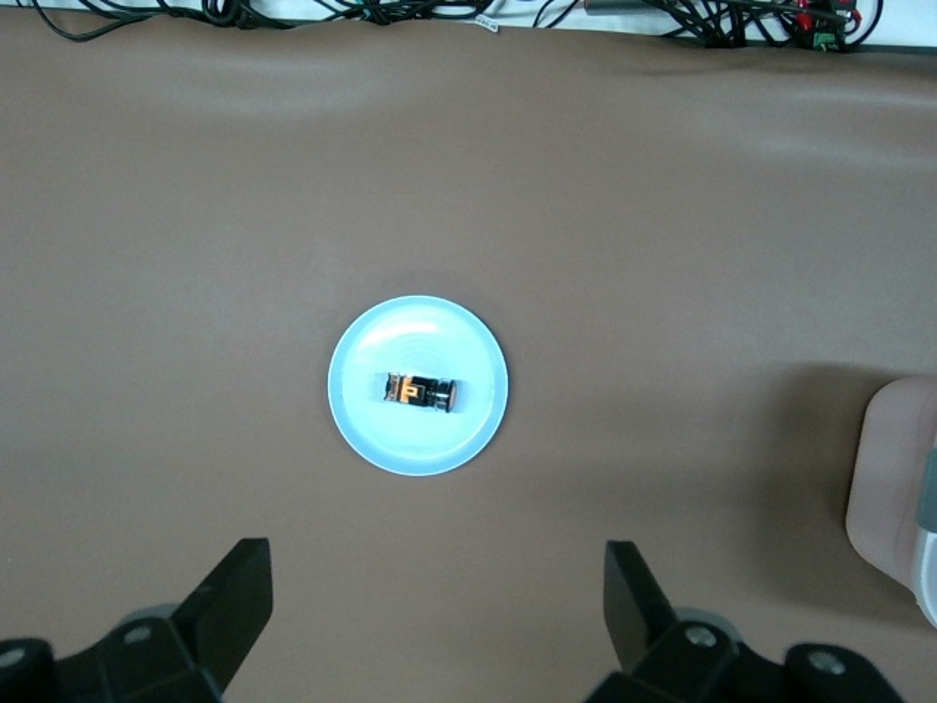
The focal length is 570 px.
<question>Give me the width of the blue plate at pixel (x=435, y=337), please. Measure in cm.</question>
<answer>18.6 centimetres.</answer>
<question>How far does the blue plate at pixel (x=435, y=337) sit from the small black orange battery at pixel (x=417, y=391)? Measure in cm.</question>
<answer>6.5 centimetres.</answer>
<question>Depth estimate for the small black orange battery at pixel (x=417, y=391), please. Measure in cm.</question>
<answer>56.8 centimetres.</answer>
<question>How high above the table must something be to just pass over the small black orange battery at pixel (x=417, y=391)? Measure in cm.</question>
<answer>3.8 centimetres.</answer>
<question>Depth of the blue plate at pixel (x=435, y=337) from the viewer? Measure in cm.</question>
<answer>59.8 centimetres.</answer>
